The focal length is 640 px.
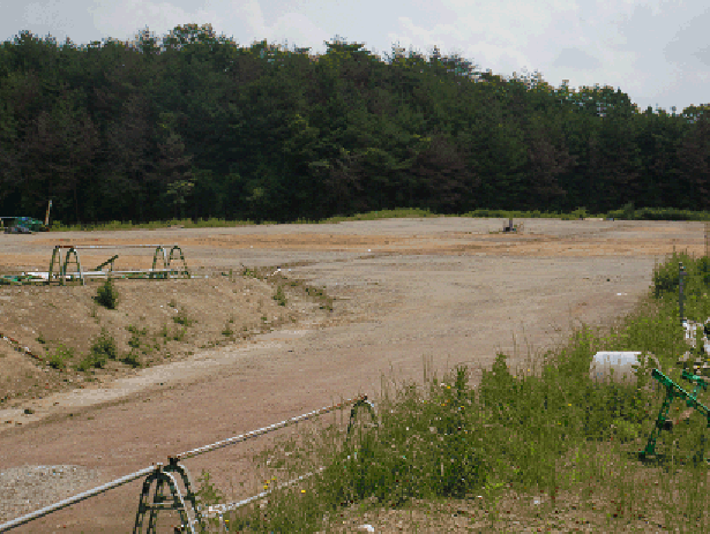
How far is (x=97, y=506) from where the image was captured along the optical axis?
629 centimetres

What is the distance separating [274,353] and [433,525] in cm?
895

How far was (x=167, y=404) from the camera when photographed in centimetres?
1007

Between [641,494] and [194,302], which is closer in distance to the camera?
[641,494]

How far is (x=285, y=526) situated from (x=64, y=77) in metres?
85.2

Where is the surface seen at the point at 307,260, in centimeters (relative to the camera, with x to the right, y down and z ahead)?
(-213, -31, 2898)

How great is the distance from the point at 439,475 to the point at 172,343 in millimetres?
9812

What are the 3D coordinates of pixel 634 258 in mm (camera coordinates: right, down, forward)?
(12411, -359, 28641)

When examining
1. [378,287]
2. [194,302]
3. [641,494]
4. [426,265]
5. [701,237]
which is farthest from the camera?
[701,237]

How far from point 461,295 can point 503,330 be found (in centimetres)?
527

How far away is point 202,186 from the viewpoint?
73438 mm

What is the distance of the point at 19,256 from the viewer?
28.2 metres

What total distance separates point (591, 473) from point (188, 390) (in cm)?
702

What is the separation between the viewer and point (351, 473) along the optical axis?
5.99 metres

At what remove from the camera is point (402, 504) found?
5742 mm

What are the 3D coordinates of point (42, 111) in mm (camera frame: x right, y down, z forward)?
(-35273, -17572, 72688)

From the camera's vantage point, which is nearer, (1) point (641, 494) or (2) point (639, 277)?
(1) point (641, 494)

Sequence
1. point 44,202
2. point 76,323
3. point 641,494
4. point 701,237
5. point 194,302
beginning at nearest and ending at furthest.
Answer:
point 641,494 < point 76,323 < point 194,302 < point 701,237 < point 44,202

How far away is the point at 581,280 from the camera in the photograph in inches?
883

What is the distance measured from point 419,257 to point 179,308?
52.2 ft

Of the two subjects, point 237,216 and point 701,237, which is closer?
point 701,237

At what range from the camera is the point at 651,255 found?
30.0m

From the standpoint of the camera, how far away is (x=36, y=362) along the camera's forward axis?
11.5 metres
